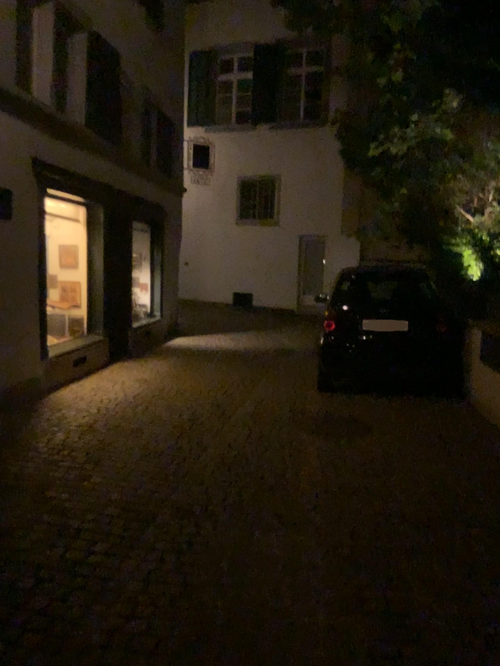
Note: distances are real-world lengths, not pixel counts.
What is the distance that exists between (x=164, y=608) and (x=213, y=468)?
1.76m

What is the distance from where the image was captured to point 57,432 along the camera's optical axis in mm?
4715

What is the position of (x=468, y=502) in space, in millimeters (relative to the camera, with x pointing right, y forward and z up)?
(1422, 3645, -1143)

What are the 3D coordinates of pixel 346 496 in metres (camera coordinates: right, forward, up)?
(0.64, 3.71, -1.13)

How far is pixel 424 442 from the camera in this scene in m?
4.70

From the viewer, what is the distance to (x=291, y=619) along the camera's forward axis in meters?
2.41

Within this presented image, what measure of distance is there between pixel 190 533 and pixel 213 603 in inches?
27.6

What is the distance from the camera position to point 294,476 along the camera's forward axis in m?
4.07

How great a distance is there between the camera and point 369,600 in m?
2.54

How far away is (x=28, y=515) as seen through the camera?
10.8 ft

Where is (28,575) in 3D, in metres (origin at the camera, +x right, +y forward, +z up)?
(-1.05, 2.69, -1.19)

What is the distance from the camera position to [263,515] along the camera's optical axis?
3412 millimetres

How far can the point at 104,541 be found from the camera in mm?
3051

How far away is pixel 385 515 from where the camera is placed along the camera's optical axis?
3.45 m
